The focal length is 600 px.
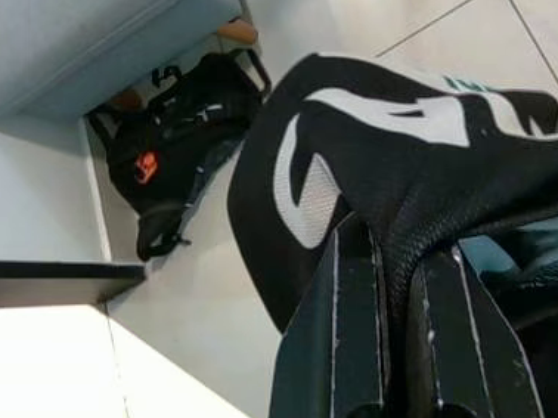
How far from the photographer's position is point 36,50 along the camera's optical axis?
99.1cm

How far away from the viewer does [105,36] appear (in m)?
0.949

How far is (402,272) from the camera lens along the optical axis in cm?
8.6

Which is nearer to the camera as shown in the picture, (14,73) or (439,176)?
(439,176)

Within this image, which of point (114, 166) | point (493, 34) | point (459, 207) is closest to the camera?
point (459, 207)

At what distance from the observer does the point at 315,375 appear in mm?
71

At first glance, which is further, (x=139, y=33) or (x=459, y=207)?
(x=139, y=33)

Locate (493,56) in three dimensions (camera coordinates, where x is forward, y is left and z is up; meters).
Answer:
(0.927, -0.349, 0.246)

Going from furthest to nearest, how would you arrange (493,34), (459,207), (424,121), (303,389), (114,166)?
1. (114,166)
2. (493,34)
3. (424,121)
4. (459,207)
5. (303,389)

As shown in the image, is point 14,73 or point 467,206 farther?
point 14,73

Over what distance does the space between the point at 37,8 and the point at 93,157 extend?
34.1 cm

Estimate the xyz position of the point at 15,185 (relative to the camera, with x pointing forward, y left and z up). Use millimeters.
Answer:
(1108, 462, 45)

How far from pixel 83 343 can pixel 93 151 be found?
40.8 centimetres

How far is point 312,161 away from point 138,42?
3.080 feet

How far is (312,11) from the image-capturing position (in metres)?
1.120

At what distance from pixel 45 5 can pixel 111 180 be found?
0.377 metres

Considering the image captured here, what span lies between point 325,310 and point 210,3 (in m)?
0.972

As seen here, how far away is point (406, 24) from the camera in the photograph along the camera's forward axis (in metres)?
1.011

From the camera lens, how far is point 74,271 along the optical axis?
1142 mm

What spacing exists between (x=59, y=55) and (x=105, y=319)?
0.588 m

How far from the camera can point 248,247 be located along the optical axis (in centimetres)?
16.7

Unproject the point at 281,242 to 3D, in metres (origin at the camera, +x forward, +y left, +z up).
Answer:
(0.147, -0.001, -0.008)

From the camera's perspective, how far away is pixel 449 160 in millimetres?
103
